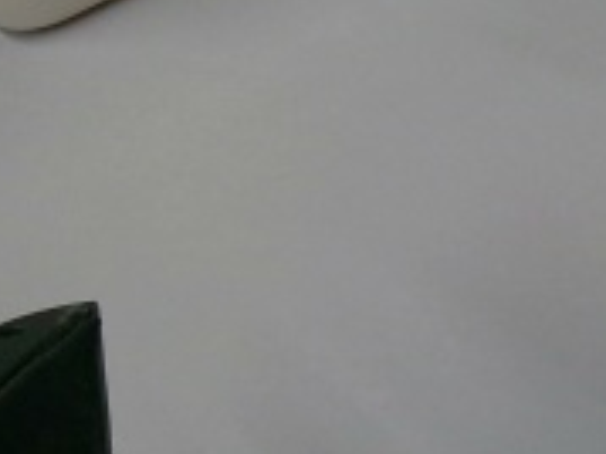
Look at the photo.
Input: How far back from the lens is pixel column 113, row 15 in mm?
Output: Around 369 millimeters.
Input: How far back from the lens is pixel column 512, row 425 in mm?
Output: Around 159 millimeters.
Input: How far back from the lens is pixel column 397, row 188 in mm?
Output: Around 226 millimeters.
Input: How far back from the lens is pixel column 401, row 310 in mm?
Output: Around 191 millimeters.
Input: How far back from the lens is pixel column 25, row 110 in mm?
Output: Around 322 millimeters.
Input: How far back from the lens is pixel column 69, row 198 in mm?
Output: Around 268 millimeters.
